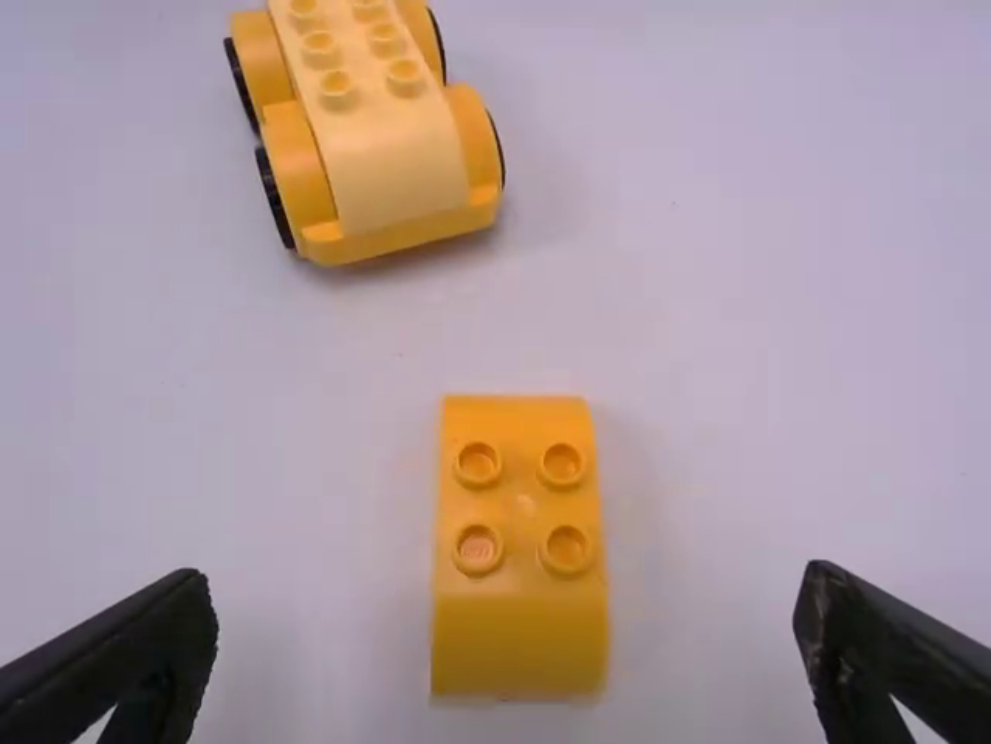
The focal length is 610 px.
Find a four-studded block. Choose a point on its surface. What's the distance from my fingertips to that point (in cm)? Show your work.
Where the fingertips would meet: at (501, 602), depth ≈ 9.5 cm
Four-studded block: at (522, 546), depth ≈ 10.9 cm
Ahead = object depth - fingertip depth = 10.9 - 9.5 = 1.4 cm
Right of the fingertips ≈ 0.4 cm
Down from the fingertips ≈ -0.5 cm
Straight-line distance = sqrt(ahead^2 + right^2 + down^2) = sqrt(1.4^2 + 0.4^2 + (-0.5)^2) = 1.5 cm
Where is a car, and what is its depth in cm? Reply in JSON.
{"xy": [373, 126], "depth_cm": 13.9}
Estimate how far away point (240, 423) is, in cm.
14.3
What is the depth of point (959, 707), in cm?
6.2
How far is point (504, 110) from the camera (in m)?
0.203
